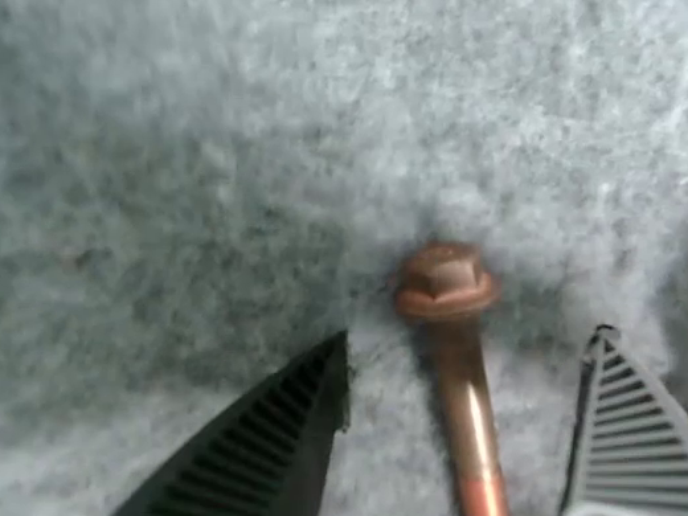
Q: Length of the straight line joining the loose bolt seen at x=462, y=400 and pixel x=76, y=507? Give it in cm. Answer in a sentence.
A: The Euclidean distance from the loose bolt seen at x=462, y=400 to pixel x=76, y=507 measures 7.7 cm.
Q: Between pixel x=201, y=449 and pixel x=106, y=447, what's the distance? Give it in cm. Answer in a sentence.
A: The direct distance between pixel x=201, y=449 and pixel x=106, y=447 works out to 3.0 cm.
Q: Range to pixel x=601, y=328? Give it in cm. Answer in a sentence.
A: Seen from the camera, pixel x=601, y=328 lies at a depth of 11.6 cm.
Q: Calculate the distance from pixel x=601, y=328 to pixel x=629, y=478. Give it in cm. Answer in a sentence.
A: The direct distance between pixel x=601, y=328 and pixel x=629, y=478 works out to 4.1 cm.
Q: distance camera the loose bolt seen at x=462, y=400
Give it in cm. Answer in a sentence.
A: The loose bolt seen at x=462, y=400 has a depth from the camera of 11.4 cm.
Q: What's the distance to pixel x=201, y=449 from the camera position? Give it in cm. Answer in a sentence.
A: Seen from the camera, pixel x=201, y=449 lies at a depth of 9.6 cm.
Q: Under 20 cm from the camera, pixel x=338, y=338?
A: yep
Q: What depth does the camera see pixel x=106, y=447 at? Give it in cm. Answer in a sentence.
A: From where the picture was taken, pixel x=106, y=447 is about 11.5 cm away.
